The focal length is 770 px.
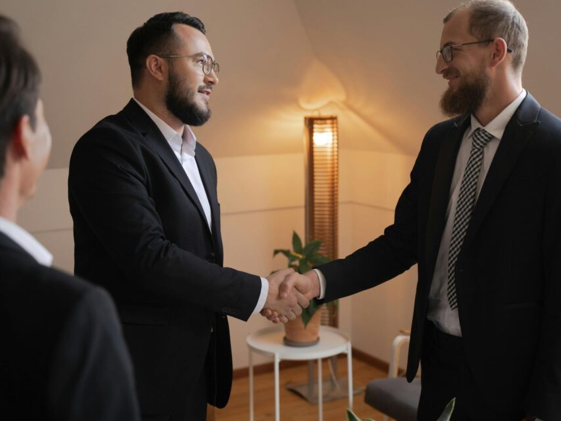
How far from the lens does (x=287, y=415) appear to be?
13.9 feet

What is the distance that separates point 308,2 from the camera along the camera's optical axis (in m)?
3.81

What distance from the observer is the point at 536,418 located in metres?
1.91

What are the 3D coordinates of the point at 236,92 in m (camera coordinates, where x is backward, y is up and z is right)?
(-4.22, 0.65, -0.24)

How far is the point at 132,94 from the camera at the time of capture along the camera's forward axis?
4.02 metres

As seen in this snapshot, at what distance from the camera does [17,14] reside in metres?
3.35

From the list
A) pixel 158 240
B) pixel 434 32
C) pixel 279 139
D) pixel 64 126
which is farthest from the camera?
pixel 279 139

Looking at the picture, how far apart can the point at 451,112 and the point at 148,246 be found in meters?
0.92

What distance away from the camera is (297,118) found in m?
4.66

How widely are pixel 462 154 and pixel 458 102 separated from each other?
0.53 feet

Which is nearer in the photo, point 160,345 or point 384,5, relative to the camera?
point 160,345

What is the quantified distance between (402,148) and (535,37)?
167 cm

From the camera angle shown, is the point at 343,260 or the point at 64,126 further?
the point at 64,126

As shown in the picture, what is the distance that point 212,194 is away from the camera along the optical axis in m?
2.41

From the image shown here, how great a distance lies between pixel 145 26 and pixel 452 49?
99 centimetres

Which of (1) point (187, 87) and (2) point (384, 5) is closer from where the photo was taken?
(1) point (187, 87)

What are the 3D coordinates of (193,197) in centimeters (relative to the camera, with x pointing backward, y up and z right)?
(-224, 4, -25)

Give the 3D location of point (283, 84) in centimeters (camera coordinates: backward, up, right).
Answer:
(-434, 71, 2)

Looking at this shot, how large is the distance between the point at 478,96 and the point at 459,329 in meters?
0.64

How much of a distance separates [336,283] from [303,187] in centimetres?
243

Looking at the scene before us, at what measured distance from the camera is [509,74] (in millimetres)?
2099

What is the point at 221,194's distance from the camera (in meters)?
4.64

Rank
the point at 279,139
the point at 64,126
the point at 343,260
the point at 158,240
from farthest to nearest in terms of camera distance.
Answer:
the point at 279,139 > the point at 64,126 > the point at 343,260 > the point at 158,240
